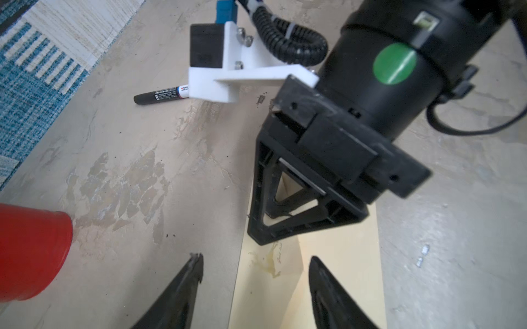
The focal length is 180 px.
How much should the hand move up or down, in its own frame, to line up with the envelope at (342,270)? Down 4.6 centimetres.
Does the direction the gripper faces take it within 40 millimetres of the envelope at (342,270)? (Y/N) N.
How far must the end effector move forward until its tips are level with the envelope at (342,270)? 2.7 centimetres.
